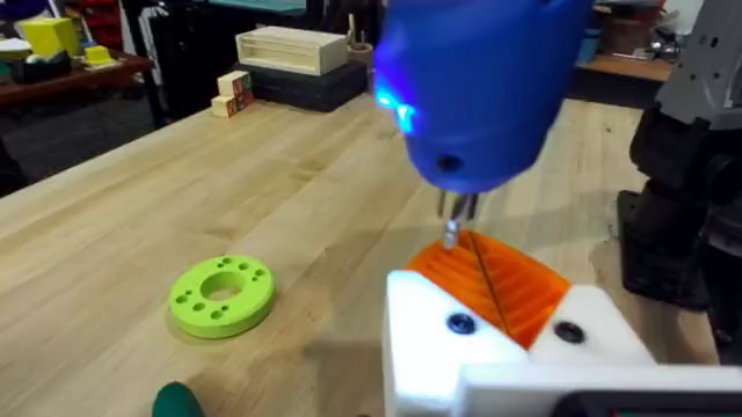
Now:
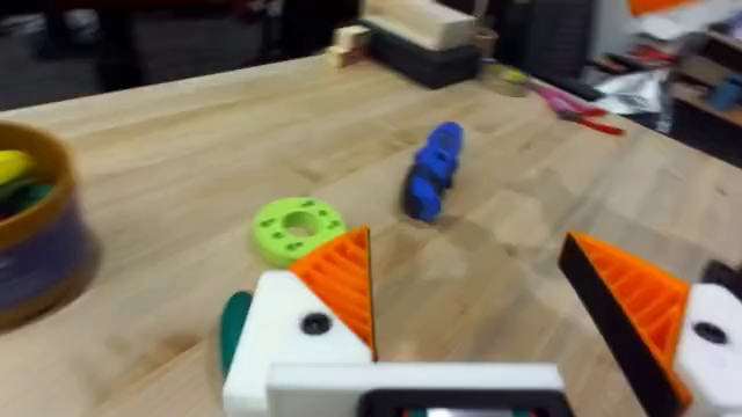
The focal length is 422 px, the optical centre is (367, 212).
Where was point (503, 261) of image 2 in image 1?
hidden
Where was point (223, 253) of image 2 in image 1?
[141, 346]
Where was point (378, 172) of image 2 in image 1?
[293, 207]
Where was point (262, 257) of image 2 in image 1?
[188, 336]
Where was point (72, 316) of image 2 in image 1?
out of view
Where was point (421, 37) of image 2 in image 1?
[302, 66]
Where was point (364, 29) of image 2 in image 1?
[243, 73]
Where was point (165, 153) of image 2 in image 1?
[51, 258]
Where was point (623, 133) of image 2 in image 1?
hidden
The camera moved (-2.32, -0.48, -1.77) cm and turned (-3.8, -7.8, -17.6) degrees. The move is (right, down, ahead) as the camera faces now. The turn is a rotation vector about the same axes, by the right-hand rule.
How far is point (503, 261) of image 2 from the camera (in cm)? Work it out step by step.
Match in image 1: hidden, so can't triangulate
Depth by eye ≈ 45.4 cm
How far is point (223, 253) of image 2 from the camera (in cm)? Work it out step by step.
Match in image 1: (141, 346)
Lens distortion: small
With the camera's turn undone = (141, 346) rotated by (3.8, 7.8, 17.6) degrees = (189, 249)
Disparity in x = 189 − 223 = -34 px
Pixels from centre = 189 − 367 = -178 px
Depth = (focal length × move right − pixels from centre × move ahead) ÷ disparity = (422 × (-2.32) − (-178) × (-1.77)) ÷ (-34) = (-979.04 − 315.06) ÷ (-34) = -1294.1 ÷ (-34) = 38.1 cm
